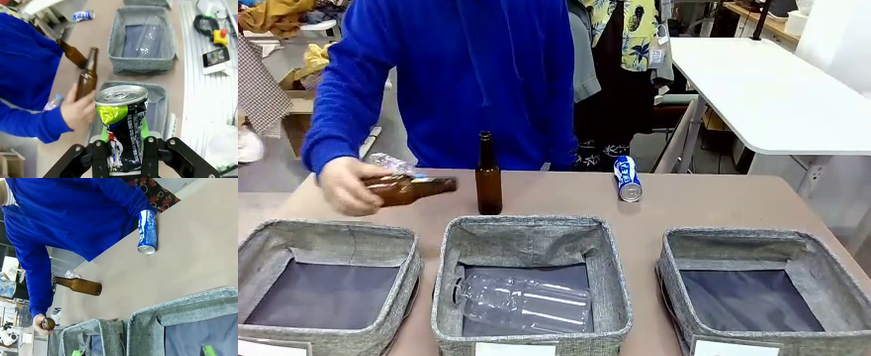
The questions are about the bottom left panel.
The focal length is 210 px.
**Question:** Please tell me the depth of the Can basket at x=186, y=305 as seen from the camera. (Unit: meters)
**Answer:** 0.393 m

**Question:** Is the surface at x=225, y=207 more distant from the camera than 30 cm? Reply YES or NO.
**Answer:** YES

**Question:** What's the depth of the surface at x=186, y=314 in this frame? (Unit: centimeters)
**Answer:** 44.1 cm

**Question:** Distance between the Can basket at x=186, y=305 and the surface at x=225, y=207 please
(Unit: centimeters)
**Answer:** 24.6 cm

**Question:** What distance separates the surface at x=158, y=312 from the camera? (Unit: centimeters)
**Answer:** 46.1 cm

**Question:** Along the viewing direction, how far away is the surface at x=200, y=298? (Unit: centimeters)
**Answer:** 34.6 cm

